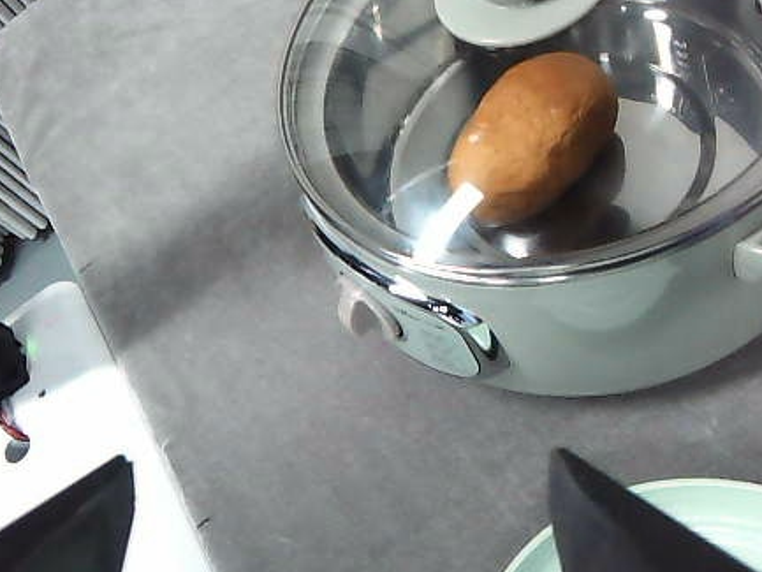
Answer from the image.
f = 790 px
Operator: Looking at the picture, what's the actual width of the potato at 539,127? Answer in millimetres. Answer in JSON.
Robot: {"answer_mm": 78}
